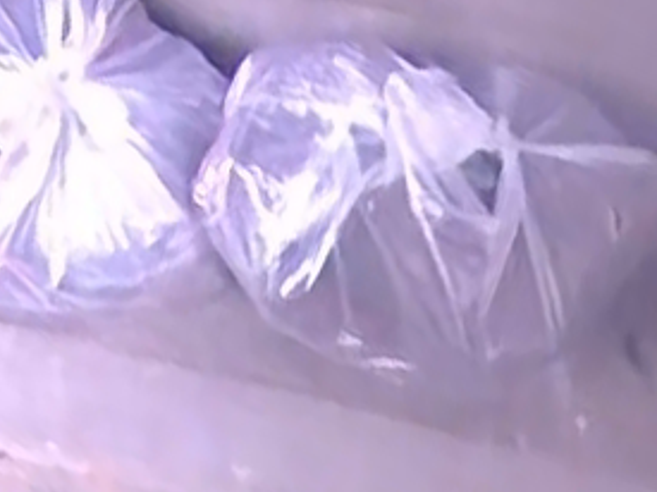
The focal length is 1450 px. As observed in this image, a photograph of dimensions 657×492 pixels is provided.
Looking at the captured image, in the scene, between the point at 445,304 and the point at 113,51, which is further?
the point at 113,51

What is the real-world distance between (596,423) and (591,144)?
8.98 inches

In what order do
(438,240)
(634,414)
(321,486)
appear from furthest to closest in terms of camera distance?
(321,486), (634,414), (438,240)

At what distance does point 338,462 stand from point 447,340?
0.788 feet

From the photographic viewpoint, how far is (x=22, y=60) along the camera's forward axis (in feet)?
3.881

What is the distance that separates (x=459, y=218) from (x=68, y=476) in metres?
0.470

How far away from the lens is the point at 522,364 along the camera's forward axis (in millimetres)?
1094

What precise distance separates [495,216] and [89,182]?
31.7cm

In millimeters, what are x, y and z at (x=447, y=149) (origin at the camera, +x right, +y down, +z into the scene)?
(90, -73, 1096)

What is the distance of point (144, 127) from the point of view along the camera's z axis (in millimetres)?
1152

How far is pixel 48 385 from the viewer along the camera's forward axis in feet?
3.976

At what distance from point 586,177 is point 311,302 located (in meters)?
0.236

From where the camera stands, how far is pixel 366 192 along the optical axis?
1.065 m

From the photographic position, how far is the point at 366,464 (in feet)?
4.214

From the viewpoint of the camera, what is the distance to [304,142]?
1.095 m

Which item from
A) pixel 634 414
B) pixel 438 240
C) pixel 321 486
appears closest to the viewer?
pixel 438 240

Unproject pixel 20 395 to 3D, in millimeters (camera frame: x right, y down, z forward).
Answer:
(-262, 127, 1241)

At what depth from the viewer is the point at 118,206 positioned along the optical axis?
1130 mm

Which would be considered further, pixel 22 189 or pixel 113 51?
pixel 113 51

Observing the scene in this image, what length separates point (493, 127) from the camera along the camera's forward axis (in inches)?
43.58

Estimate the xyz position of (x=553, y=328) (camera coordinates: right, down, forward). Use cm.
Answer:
(17.1, 6.3, 110.6)

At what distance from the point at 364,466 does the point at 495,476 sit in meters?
0.118
